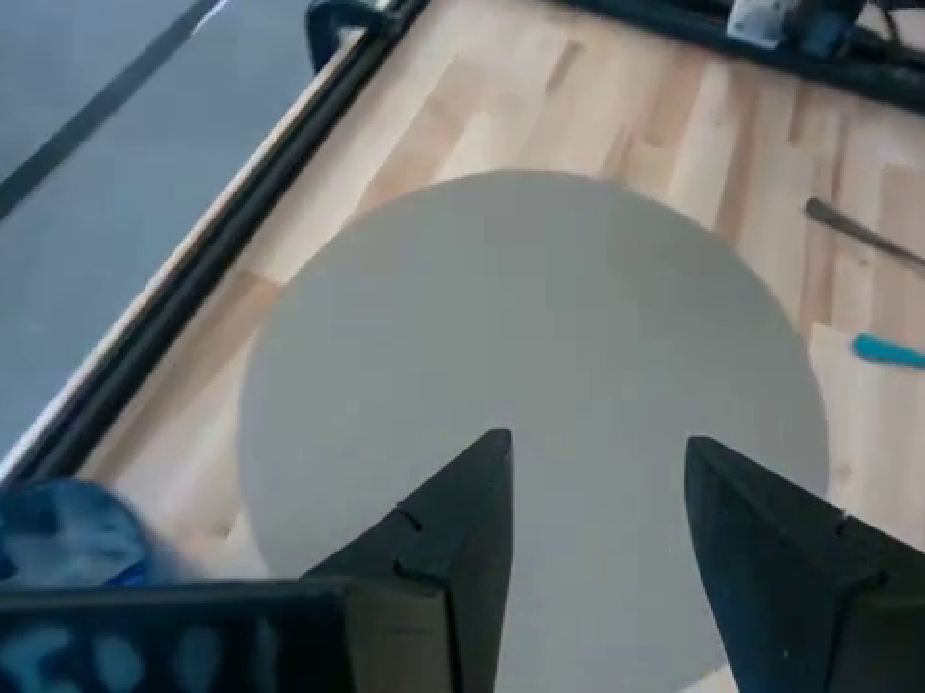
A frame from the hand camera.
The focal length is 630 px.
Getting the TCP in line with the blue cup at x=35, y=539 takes 27.9 cm to the left and 14.7 cm down.
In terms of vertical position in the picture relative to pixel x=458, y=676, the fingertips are further up.
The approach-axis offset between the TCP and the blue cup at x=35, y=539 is 17.1 cm.
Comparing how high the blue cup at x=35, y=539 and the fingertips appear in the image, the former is lower.
